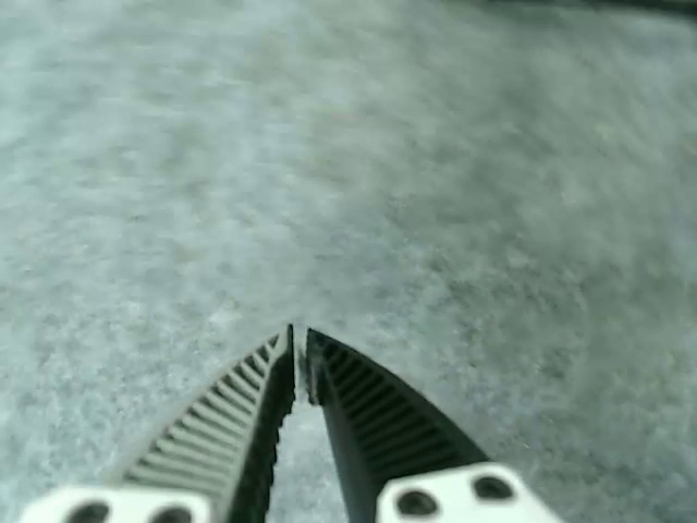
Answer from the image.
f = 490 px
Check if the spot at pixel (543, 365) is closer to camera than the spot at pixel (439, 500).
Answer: Nope
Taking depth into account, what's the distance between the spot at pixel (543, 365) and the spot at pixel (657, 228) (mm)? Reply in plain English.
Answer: Best guess: 53 millimeters.
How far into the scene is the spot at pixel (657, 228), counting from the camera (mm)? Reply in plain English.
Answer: About 148 millimeters.
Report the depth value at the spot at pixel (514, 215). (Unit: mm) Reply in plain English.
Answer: Depth: 150 millimeters.
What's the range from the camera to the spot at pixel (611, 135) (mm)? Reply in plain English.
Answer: It's 147 millimeters away.
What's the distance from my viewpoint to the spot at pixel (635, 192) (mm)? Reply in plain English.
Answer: Maybe 147 millimeters.
